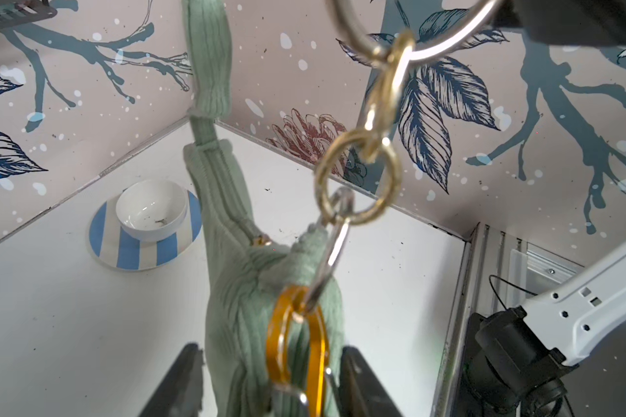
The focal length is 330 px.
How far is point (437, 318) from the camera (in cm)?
54.0
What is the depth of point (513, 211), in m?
0.65
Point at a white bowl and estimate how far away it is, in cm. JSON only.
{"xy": [153, 202], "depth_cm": 62.0}
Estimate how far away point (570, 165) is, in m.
0.56
